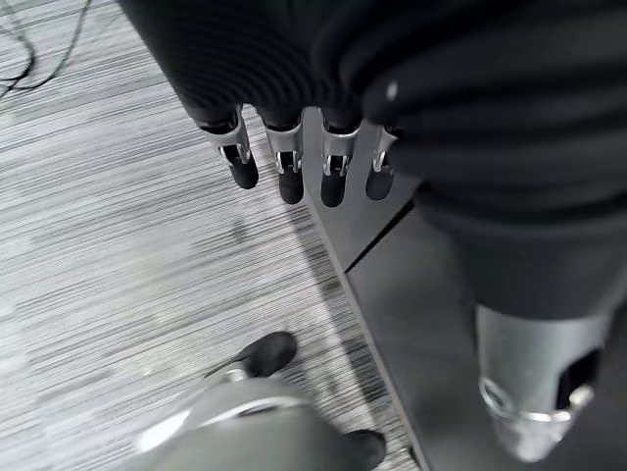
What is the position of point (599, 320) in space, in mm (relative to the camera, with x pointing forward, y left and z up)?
(71, -64, -15)

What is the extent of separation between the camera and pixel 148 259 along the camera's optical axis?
0.585 meters

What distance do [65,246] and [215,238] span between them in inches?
10.66

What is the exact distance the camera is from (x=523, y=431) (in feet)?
0.323

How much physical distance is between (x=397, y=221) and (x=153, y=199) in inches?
21.77

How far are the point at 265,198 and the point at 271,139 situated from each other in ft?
1.698

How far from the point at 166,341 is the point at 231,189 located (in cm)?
32.0

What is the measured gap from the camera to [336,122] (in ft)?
0.412

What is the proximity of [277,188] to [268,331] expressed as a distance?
11.69 inches

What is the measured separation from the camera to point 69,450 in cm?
49.9

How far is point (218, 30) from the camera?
2.47 inches

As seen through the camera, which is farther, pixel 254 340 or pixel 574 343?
pixel 254 340

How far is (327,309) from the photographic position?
2.040 feet

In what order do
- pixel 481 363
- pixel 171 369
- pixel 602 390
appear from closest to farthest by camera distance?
1. pixel 481 363
2. pixel 602 390
3. pixel 171 369

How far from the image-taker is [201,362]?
55.9 cm

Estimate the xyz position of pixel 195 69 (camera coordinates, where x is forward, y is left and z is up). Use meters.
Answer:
(0.075, 0.031, 0.045)

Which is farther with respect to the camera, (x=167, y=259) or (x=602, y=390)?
(x=167, y=259)

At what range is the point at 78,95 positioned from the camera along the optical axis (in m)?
0.641

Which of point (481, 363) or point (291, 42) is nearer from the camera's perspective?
point (291, 42)

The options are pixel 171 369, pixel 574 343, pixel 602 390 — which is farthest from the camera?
pixel 171 369

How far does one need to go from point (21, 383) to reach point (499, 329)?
731 mm

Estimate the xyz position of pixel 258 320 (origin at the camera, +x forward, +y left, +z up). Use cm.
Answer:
(59.2, 12.4, -12.6)

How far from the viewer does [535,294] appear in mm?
69
